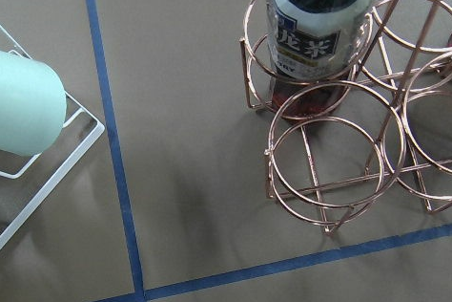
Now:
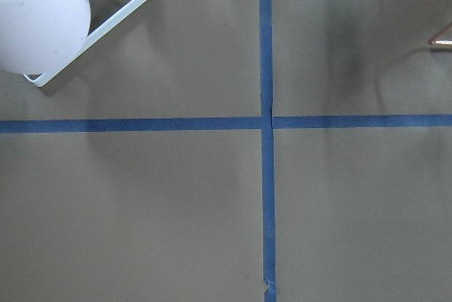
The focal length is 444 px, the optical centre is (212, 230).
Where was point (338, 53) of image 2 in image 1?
[192, 223]
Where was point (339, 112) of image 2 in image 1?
[203, 274]
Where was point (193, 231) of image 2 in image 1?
out of view
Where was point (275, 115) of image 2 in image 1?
[146, 288]
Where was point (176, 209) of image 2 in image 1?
out of view
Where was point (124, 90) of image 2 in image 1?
[18, 293]
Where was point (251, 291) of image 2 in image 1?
out of view
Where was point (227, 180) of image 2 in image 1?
out of view
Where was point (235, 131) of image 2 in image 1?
out of view
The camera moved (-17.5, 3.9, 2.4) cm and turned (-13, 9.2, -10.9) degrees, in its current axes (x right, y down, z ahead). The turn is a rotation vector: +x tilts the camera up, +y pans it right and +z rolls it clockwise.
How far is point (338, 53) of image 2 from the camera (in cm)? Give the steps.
Match in image 1: (192, 223)
Lens distortion: small
With the camera's turn undone = (192, 223) rotated by (13, -9.2, 10.9) degrees = (129, 108)
Parallax in x = 129 - 338 = -209 px
Pixels from centre = 129 - 212 = -83 px
Depth = (focal length × move right - pixels from centre × move ahead) / parallax = (444 × (-17.5) - (-83) × 2.4) / (-209) = (-7770 - (-199.2)) / (-209) = -7570.8 / (-209) = 36.2 cm
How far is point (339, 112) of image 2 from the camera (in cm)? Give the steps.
Match in image 1: (203, 274)
Lens distortion: small
With the camera's turn undone = (203, 274) rotated by (13, -9.2, 10.9) degrees = (132, 164)
Parallax in x = 132 - 339 = -207 px
Pixels from centre = 132 - 212 = -80 px
Depth = (focal length × move right - pixels from centre × move ahead) / parallax = (444 × (-17.5) - (-80) × 2.4) / (-207) = (-7770 - (-192)) / (-207) = -7578 / (-207) = 36.6 cm
